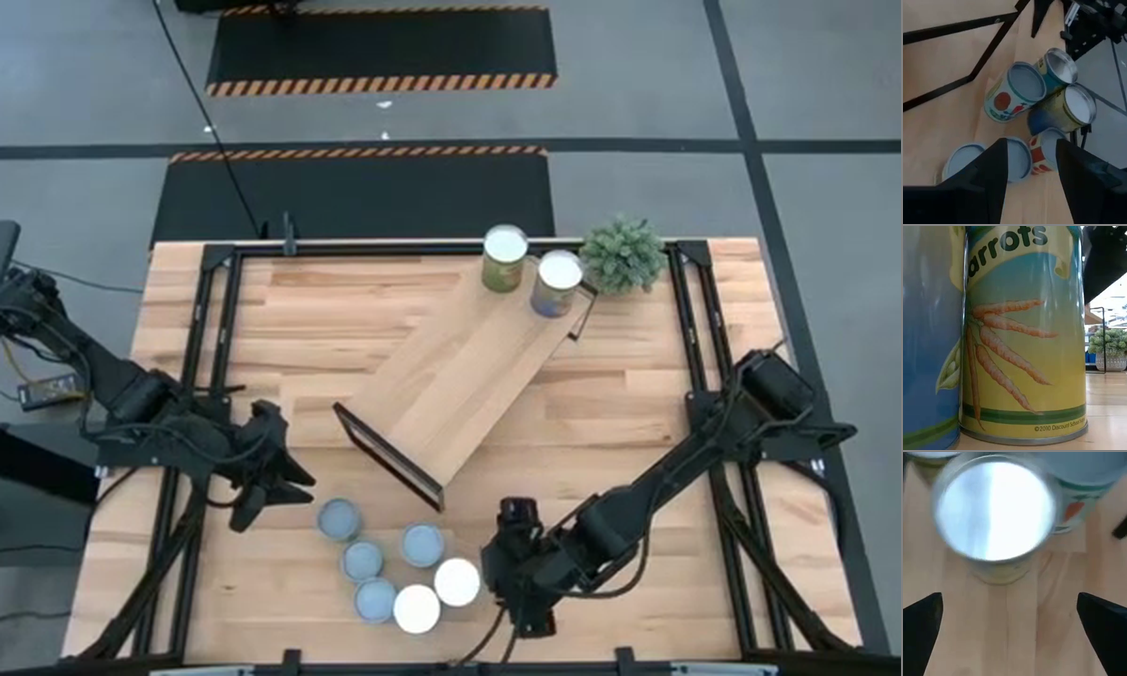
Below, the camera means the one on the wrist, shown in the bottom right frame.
How far apart are the fingertips and the shiny silver-topped can at pixel (x=995, y=509)?
[A] 3.4 cm
[B] 10.5 cm
[C] 5.0 cm
[D] 7.2 cm
[C] 5.0 cm
